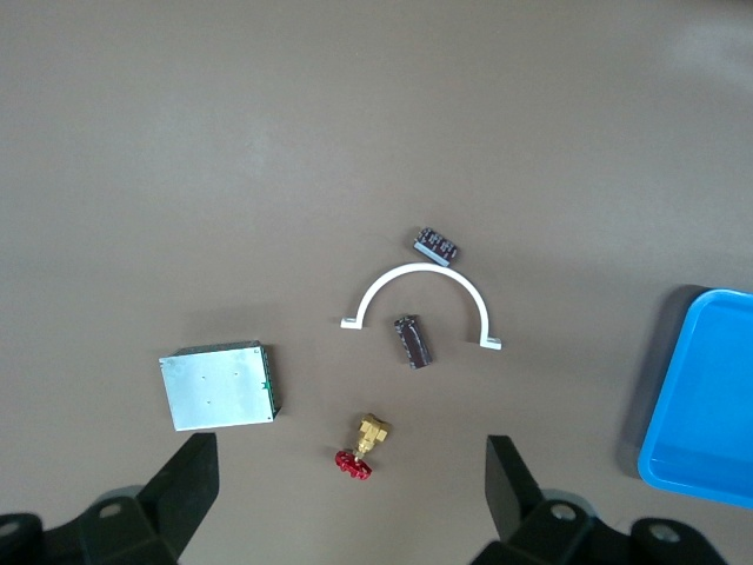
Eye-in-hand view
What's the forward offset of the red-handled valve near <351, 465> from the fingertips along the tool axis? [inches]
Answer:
15.6 inches.
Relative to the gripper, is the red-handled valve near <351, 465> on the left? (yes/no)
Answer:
Yes.
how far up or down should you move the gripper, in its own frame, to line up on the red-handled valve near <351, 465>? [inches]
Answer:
7.8 inches down.
